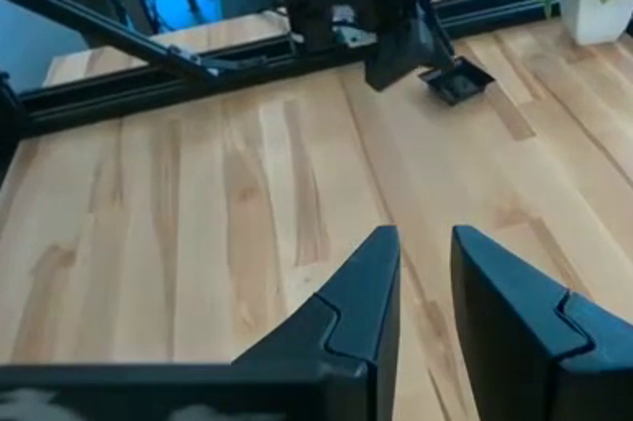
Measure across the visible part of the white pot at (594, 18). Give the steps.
Real size ≈ 7.2 cm
Opposite edges: (563, 21), (630, 17)
Size in pixels = √((630 - 563)² + (21 - 17)²) = 67 px
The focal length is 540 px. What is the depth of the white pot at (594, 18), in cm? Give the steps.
Distance = focal length · real size / size in pixels = 540 · 7.2 / 67 = 58.0 cm
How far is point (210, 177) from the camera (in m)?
0.529
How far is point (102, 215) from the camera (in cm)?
50.5
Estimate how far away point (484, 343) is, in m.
0.083
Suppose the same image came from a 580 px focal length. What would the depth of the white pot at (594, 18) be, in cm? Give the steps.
Distance = focal length · real size / size in pixels = 580 · 7.2 / 67 = 62.3 cm
